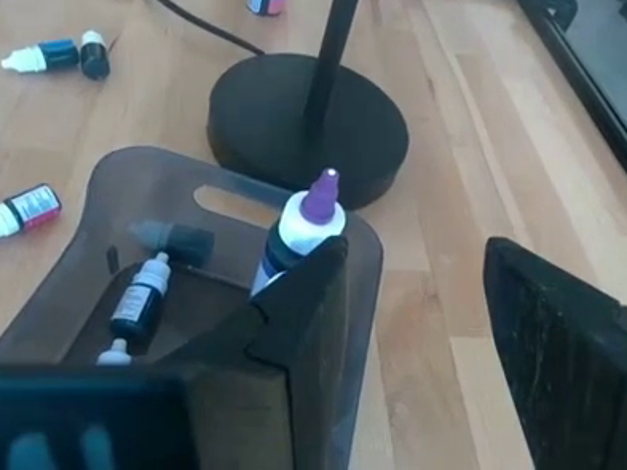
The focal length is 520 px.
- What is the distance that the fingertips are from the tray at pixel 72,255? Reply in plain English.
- roughly 18.4 centimeters
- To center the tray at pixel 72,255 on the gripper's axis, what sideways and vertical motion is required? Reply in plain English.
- The gripper should go 14.0 centimeters left and 5.5 centimeters down.
